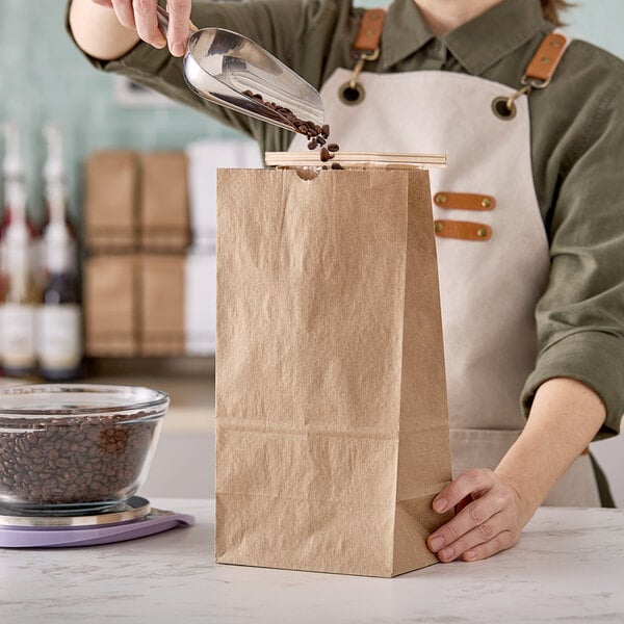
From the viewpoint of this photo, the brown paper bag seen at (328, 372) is 116.3 cm away.
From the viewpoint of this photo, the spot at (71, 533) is 123.1 cm away.
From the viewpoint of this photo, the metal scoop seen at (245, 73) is 119.2 cm away.
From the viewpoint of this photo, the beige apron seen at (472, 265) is 158.6 cm away.
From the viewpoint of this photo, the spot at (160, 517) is 128.2 cm away.
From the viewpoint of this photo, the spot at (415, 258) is 115.8 cm away.
